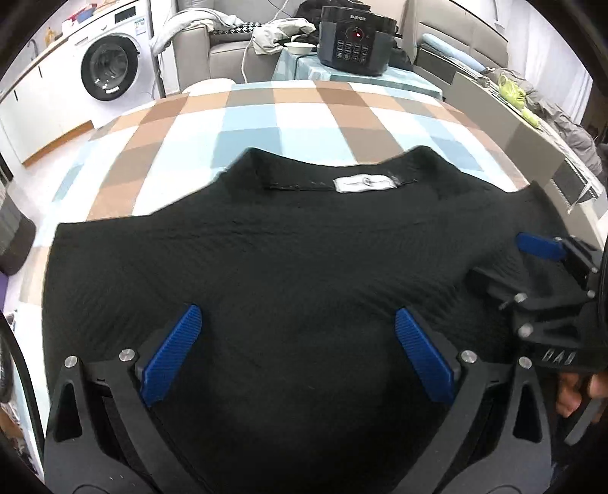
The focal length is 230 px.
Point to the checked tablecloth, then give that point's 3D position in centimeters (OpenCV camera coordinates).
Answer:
(304, 113), at (0.8, -16.6, 27.7)

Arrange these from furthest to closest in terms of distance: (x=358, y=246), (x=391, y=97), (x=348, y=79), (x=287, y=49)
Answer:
(x=287, y=49) > (x=348, y=79) > (x=391, y=97) > (x=358, y=246)

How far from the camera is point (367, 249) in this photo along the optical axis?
0.15 meters

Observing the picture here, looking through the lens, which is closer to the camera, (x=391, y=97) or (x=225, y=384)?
(x=225, y=384)

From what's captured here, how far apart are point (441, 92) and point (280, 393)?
44.66 inches

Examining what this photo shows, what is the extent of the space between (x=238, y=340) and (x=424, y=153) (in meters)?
0.23

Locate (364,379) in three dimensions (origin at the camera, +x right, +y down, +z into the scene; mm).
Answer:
(35, 74, 105)

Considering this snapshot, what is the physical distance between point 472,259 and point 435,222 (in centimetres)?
4.3

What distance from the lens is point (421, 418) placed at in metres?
0.09

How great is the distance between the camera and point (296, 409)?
0.10 meters

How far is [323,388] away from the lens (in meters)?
0.10

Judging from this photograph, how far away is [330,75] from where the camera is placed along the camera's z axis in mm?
649

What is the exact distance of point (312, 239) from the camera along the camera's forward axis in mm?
151

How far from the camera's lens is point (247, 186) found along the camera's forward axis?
0.564ft

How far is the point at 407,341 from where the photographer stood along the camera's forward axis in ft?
0.32

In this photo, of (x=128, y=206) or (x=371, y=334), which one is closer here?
(x=371, y=334)

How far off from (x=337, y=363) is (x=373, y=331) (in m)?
0.03

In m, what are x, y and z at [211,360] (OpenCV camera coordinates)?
(-0.046, 0.064, 0.107)
